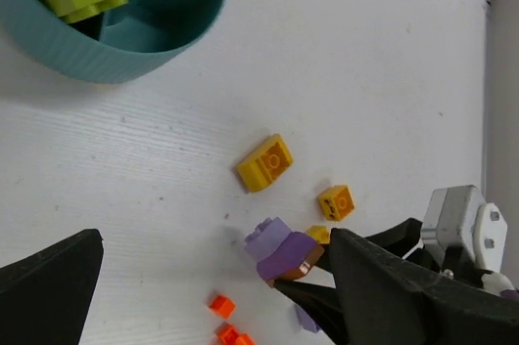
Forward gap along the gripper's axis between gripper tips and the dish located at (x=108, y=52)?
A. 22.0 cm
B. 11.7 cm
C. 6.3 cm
B
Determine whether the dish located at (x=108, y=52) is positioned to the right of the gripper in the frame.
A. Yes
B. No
B
